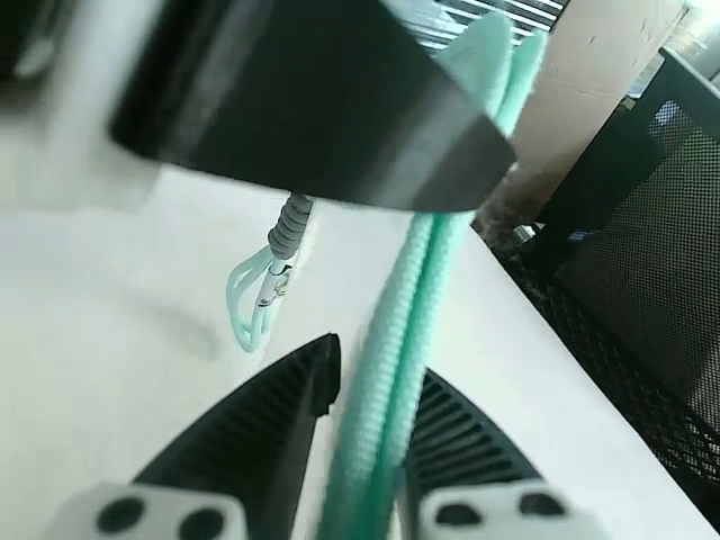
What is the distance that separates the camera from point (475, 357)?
0.467 m

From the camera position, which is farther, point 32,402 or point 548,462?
point 548,462

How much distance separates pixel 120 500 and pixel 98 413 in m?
0.243

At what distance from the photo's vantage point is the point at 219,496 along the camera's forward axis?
0.079 meters

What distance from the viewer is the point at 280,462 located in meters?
0.087

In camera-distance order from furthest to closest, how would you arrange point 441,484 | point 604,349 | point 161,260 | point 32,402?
point 604,349, point 161,260, point 32,402, point 441,484

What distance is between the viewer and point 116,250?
14.01 inches

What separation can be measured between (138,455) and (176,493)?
237 millimetres

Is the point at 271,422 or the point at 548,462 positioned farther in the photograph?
the point at 548,462

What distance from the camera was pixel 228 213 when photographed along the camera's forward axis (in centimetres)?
43.3

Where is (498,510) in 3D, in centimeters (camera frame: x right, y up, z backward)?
(1.9, -3.5, -7.4)

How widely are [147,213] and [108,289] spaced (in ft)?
0.265

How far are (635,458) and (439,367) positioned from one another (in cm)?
21.7

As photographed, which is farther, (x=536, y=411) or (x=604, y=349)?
(x=604, y=349)

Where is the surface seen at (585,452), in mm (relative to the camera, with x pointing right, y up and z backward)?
(191, -163, -454)

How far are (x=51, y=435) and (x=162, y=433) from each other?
5.5 centimetres

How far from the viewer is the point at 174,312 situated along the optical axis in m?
0.346

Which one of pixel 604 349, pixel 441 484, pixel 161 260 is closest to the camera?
pixel 441 484

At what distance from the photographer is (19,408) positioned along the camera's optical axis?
10.39 inches

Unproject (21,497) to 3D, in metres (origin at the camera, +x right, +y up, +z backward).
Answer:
(-0.166, -0.108, -0.239)

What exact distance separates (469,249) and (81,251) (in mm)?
394

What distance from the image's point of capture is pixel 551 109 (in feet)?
3.751

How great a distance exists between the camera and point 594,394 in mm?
515
